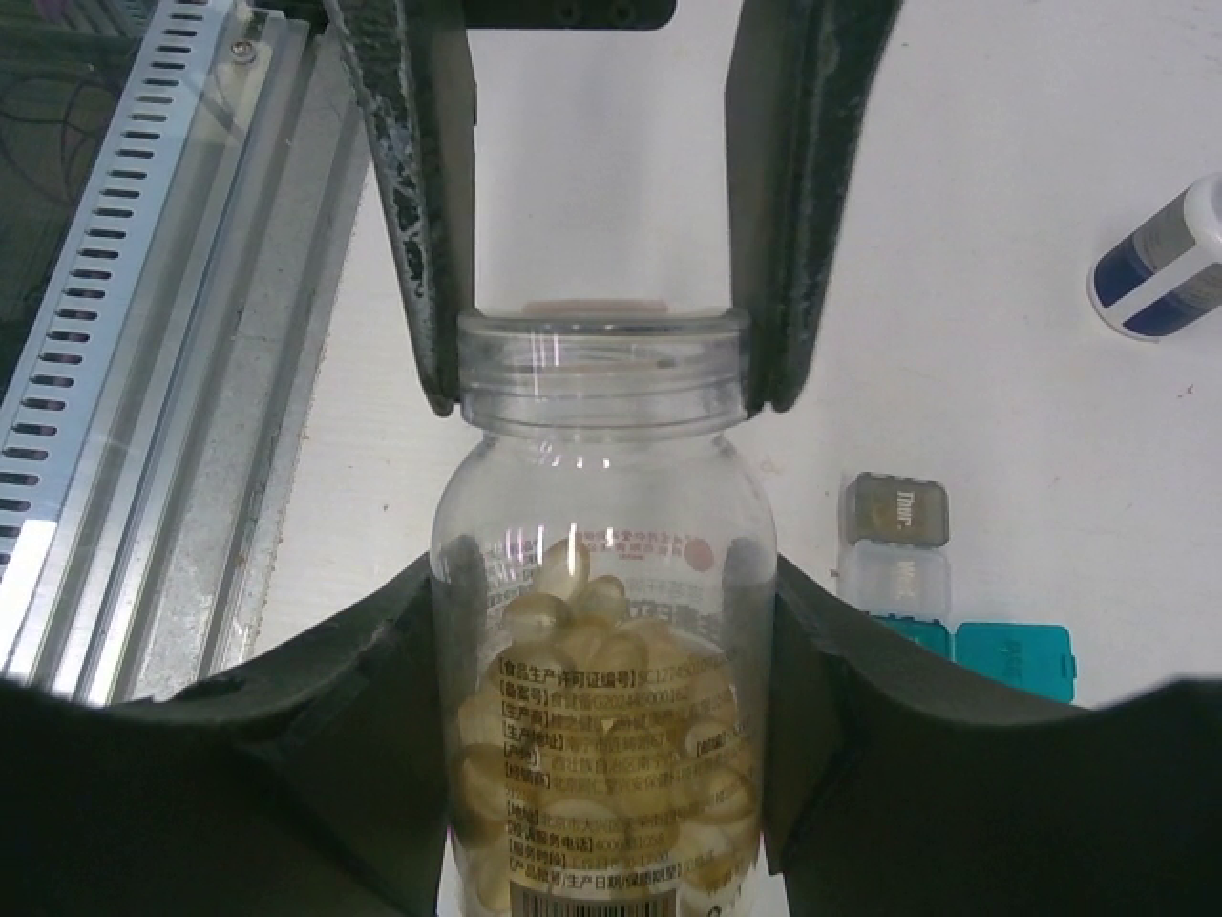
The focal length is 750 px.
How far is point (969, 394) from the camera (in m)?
0.347
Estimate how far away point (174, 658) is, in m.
0.288
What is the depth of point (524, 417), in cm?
8.8
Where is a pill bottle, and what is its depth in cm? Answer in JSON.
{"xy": [604, 553], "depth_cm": 8.8}
